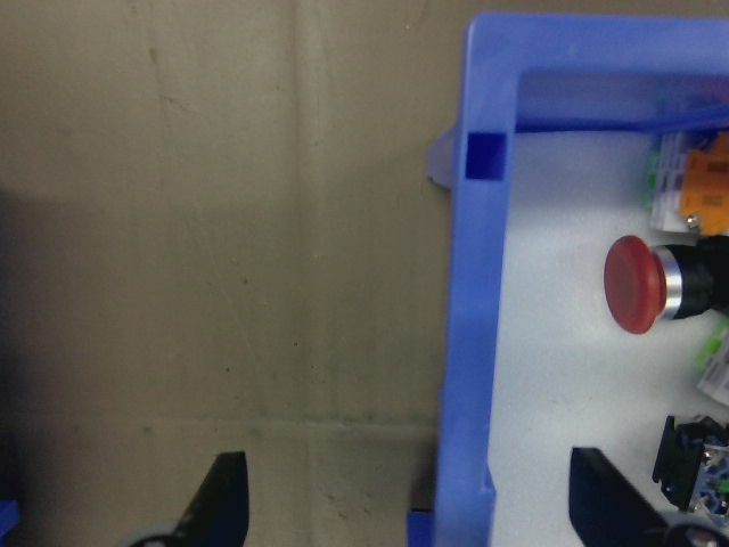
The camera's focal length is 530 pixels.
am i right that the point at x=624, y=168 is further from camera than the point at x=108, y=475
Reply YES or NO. NO
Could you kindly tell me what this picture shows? It shows a gripper's view of a brownish surface beside a blue bin that holds a red push button and other small parts.
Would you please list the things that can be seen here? There is a blue bin, a red push button, an orange part, some clear and green pieces, a black component, bits of other blue objects, a brownish surface and two dark gripper fingers.
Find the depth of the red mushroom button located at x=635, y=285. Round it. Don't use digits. twenty-two centimetres
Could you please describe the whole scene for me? A camera looks down on a plain brownish surface, with part of a blue bin with a pale interior on the right. Inside the bin are a red-capped button with a black body and several small parts, including an orange piece and some clear and green ones. Two dark gripper fingers show at the bottom edge, and bits of other blue objects appear near the bottom.
